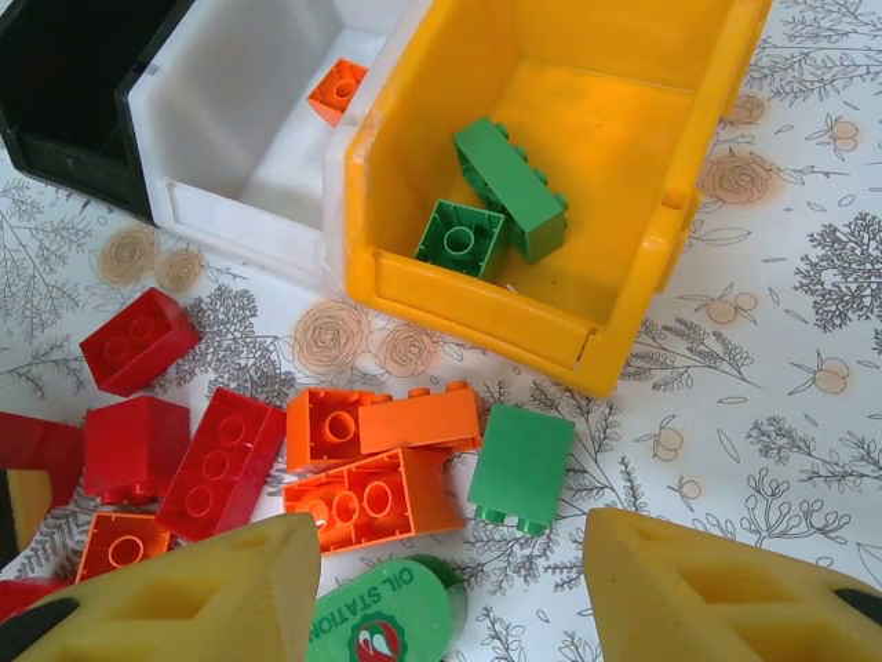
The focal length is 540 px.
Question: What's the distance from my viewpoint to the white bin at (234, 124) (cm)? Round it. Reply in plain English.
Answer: Its depth is about 29 cm.

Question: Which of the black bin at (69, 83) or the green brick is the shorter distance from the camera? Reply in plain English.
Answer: The green brick sits closer.

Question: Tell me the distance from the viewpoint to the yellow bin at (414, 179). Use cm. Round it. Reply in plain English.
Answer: Close to 23 cm.

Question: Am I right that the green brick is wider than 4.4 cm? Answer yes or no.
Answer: No

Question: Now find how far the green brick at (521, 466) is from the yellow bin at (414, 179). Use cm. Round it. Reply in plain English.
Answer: The distance is about 13 cm.

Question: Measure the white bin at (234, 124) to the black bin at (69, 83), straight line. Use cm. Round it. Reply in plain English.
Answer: About 12 cm apart.

